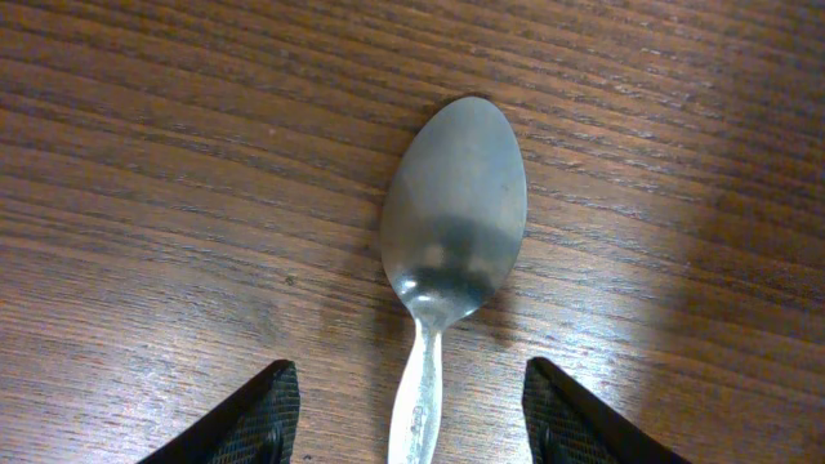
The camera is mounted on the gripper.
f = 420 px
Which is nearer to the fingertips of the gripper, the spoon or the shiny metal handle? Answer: the shiny metal handle
